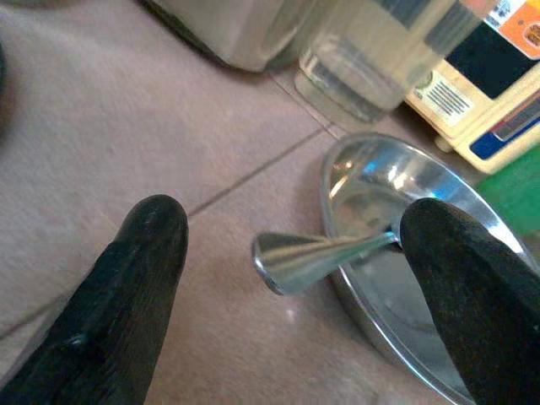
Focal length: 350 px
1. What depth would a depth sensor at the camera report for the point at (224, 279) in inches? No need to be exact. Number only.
6
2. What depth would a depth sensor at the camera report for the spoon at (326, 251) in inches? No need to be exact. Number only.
5
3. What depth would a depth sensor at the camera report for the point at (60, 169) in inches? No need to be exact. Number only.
5
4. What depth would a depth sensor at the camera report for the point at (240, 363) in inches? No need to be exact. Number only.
5
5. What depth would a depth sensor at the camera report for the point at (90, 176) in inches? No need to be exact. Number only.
6
